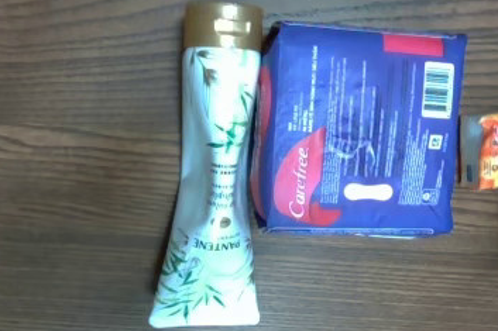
the blue pack width (real) ... 4.7 in
the blue pack distance to camera ... 10.5 in
